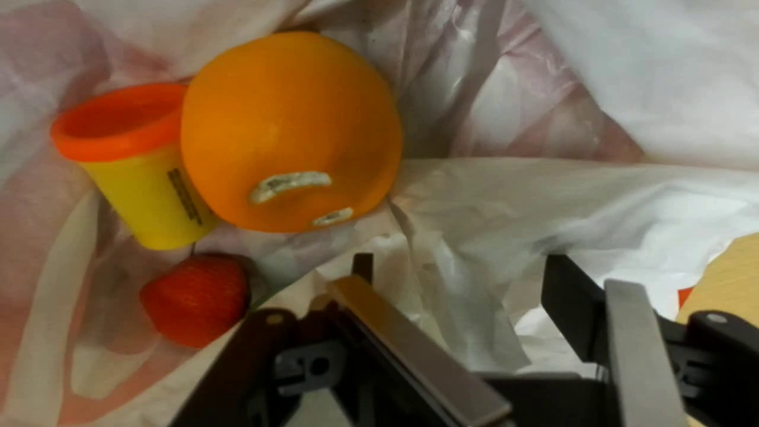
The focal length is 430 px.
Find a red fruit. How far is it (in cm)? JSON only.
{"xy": [197, 302], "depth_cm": 20.3}
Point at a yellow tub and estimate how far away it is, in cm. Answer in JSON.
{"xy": [151, 196], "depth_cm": 16.7}
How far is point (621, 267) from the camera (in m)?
0.152
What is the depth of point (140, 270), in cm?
21.6
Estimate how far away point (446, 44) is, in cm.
17.3
